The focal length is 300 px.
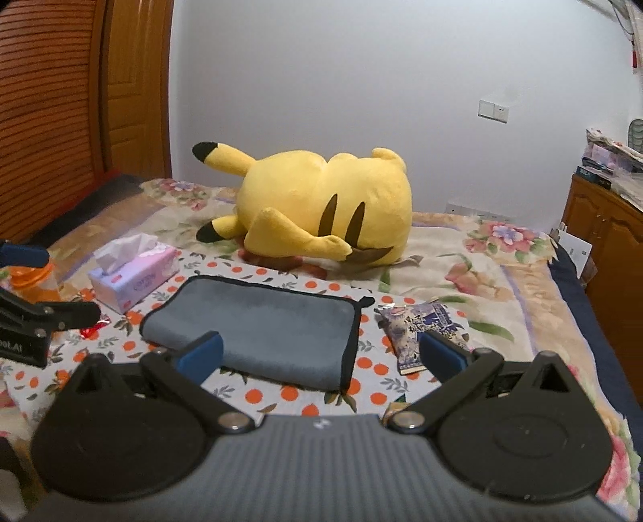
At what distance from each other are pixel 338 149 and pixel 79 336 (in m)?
1.50

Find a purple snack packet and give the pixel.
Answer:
[418,327]

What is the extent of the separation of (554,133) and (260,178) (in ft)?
5.30

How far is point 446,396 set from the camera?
0.06 m

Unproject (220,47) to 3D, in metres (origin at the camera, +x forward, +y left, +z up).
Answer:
(1.378, 0.621, 1.315)

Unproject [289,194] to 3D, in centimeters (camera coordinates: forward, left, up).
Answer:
(58.1, 6.8, 13.9)

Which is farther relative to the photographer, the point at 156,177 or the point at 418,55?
the point at 156,177

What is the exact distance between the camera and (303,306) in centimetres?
46.3

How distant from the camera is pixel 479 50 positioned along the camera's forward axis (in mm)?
1090

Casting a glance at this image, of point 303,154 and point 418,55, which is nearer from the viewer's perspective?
point 303,154

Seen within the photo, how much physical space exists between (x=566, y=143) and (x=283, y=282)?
1.73 meters

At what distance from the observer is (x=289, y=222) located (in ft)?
1.74

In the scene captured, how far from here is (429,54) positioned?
118.3cm

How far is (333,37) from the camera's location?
4.098 ft

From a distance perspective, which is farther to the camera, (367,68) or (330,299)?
(367,68)

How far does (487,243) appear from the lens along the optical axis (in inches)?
30.10

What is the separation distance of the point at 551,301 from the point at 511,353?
0.876 feet

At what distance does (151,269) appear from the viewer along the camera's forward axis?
0.45 m
